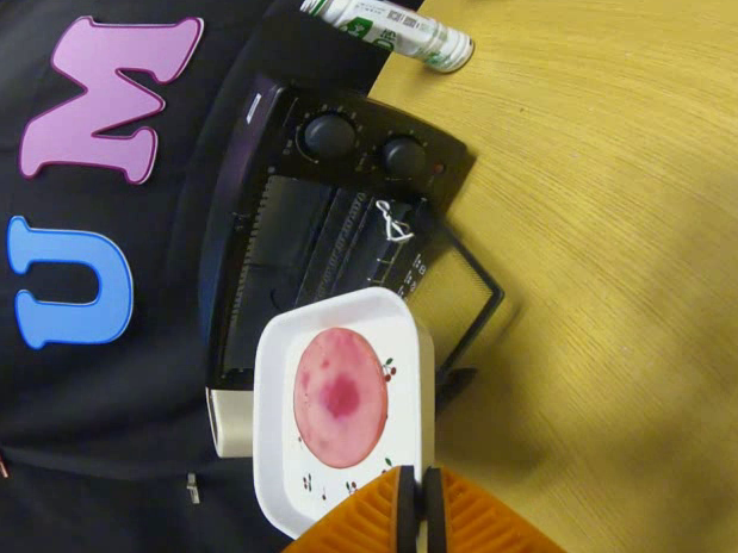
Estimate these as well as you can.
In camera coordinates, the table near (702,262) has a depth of 0.168 m.
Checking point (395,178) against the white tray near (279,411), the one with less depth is the white tray near (279,411).
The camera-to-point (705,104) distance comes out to 0.157 m.
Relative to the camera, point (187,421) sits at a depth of 0.843 m.
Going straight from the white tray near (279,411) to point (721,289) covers 0.294 m.
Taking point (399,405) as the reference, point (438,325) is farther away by 0.200 m.
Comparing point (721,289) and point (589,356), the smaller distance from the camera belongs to point (721,289).
